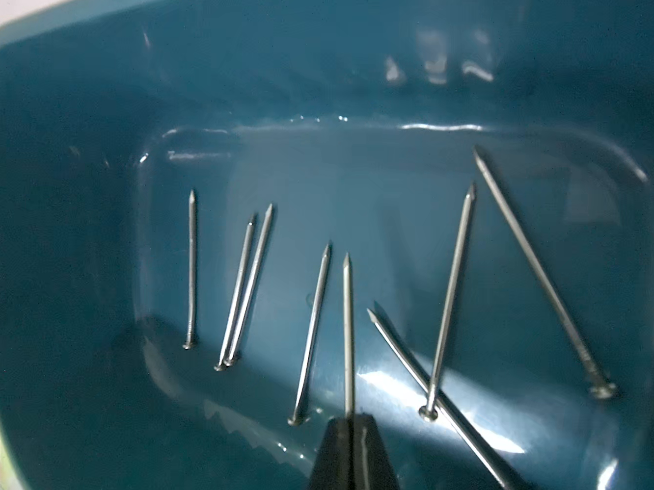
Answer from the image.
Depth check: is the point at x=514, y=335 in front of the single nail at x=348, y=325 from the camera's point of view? Yep
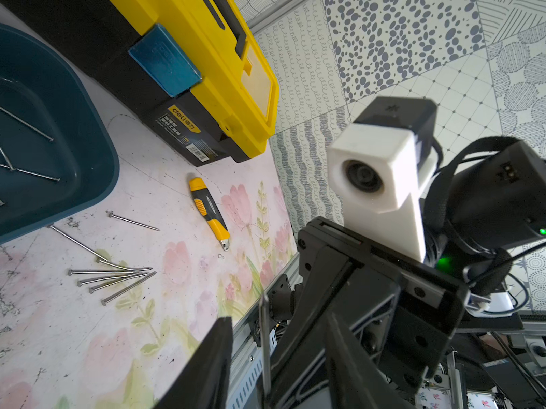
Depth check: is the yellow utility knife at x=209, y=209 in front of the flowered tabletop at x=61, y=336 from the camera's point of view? Nope
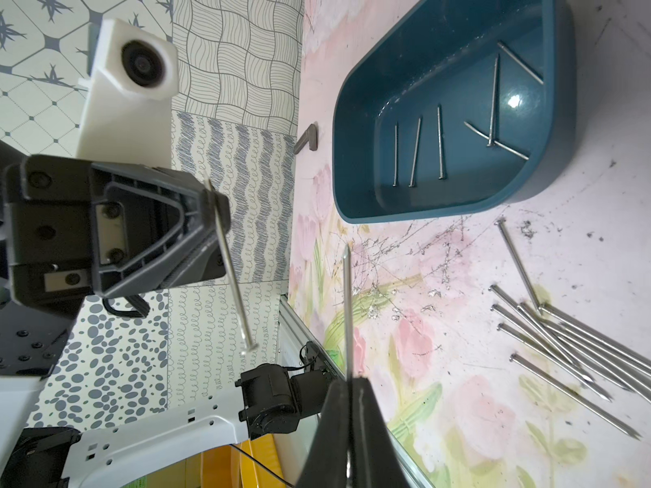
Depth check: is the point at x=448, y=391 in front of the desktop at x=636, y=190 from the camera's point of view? Nope
